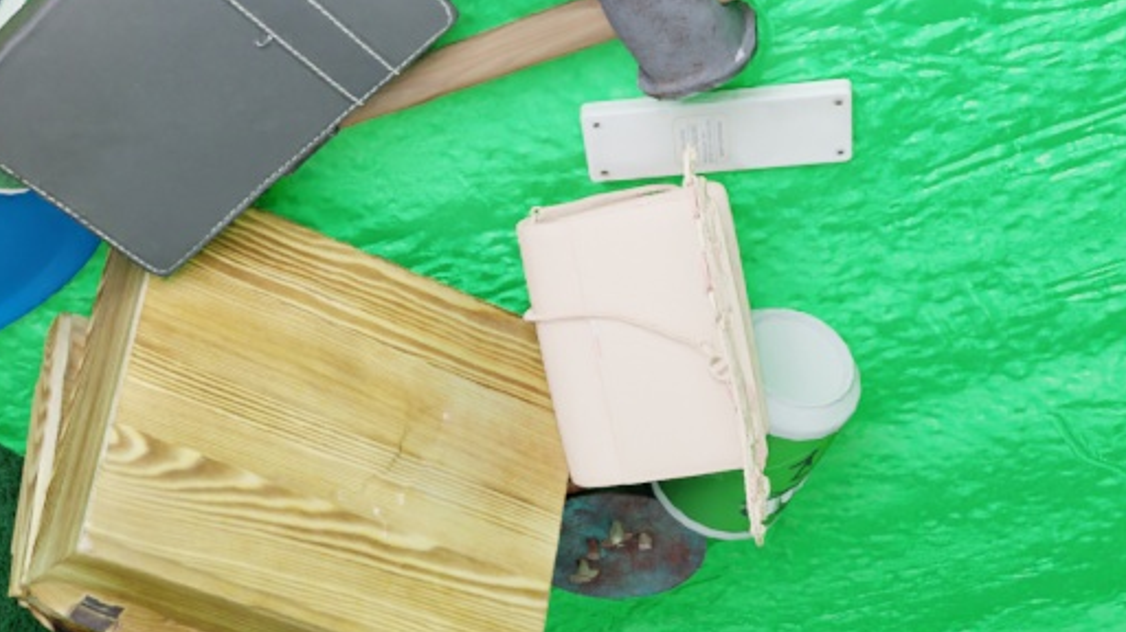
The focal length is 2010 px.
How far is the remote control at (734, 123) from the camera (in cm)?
105.0
